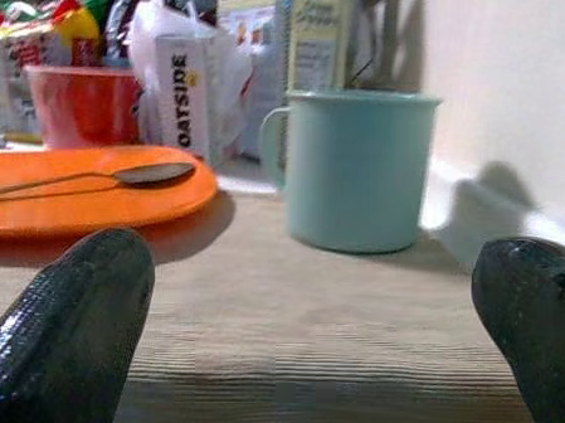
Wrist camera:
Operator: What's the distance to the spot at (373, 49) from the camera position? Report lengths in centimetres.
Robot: About 60.2 centimetres
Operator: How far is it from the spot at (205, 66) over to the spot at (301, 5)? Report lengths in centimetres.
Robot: About 10.1 centimetres
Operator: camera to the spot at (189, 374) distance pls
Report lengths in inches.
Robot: About 6.0 inches
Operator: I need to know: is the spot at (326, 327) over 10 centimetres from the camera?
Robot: Yes
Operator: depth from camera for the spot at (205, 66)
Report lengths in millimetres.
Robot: About 424 millimetres
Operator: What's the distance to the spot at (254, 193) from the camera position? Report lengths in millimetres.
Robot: About 371 millimetres
